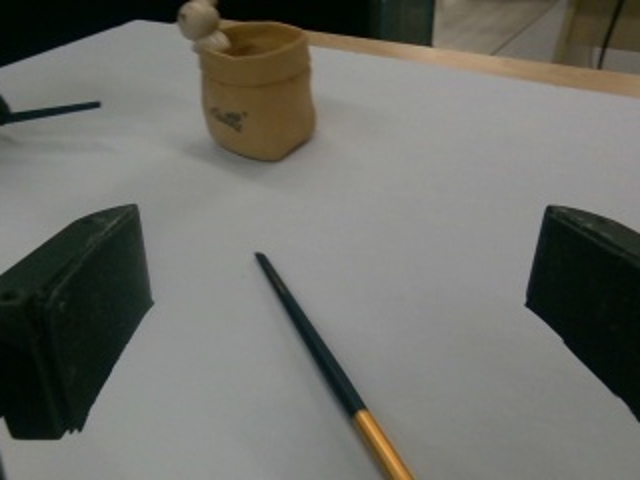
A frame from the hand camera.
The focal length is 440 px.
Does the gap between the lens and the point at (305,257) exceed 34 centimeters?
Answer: Nope.
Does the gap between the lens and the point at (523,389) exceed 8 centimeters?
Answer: Yep.
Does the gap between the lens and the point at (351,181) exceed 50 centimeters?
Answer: Nope.
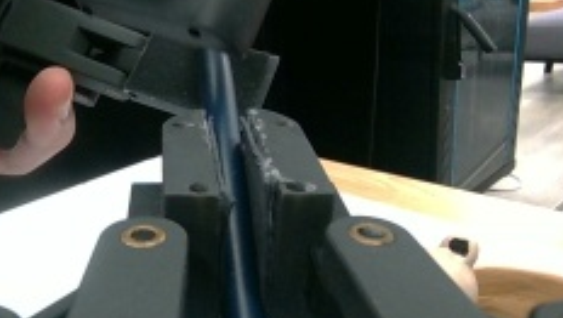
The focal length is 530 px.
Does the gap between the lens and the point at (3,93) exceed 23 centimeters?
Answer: Nope.
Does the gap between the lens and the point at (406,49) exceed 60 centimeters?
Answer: Yep.
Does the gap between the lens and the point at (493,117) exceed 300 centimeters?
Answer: Nope.
